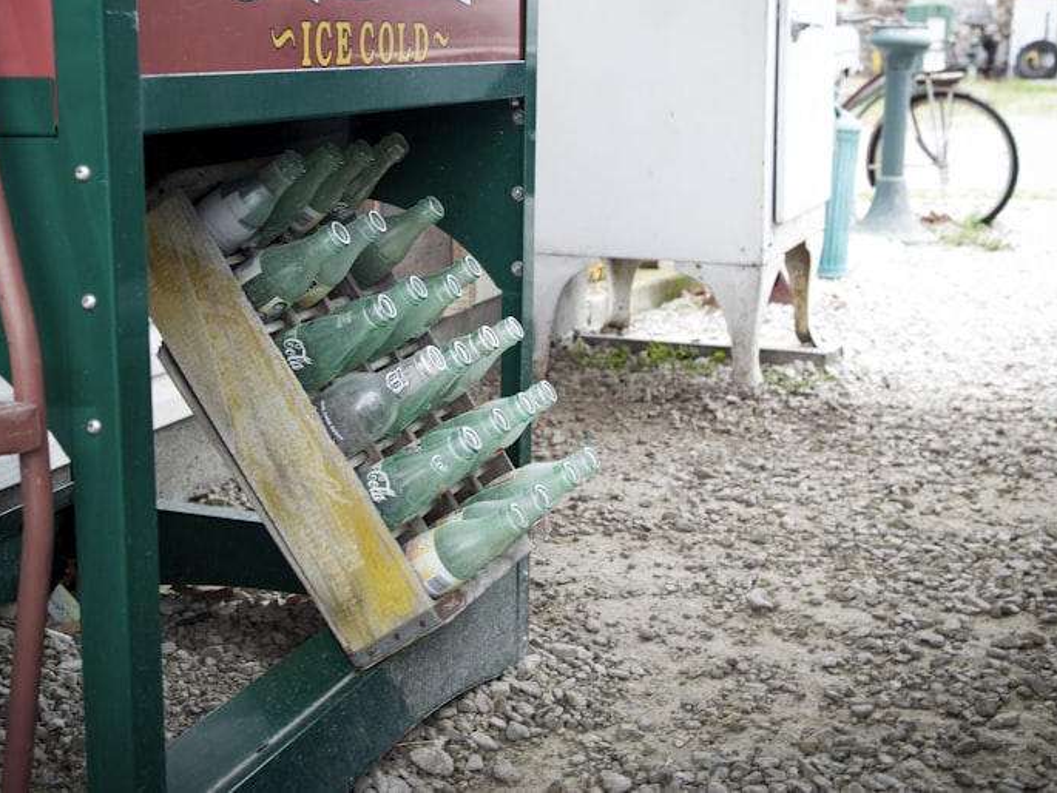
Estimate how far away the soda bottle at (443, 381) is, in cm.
200.4
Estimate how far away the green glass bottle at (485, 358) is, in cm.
209.8
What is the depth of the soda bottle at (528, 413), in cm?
207.2
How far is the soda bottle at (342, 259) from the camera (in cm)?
200.0
